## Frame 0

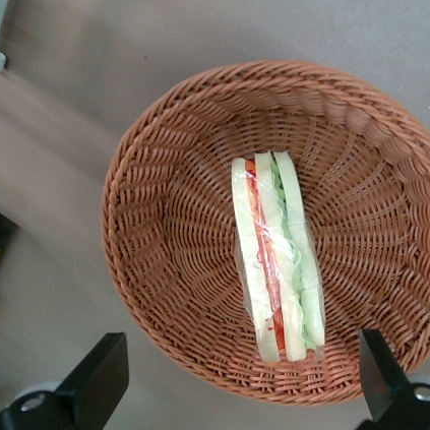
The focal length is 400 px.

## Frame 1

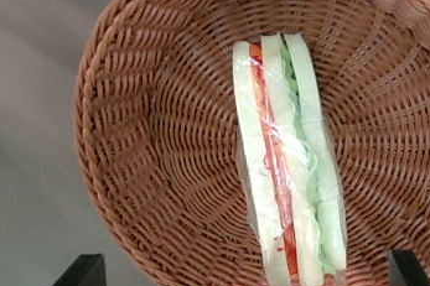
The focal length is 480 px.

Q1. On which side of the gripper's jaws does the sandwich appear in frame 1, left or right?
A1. Right

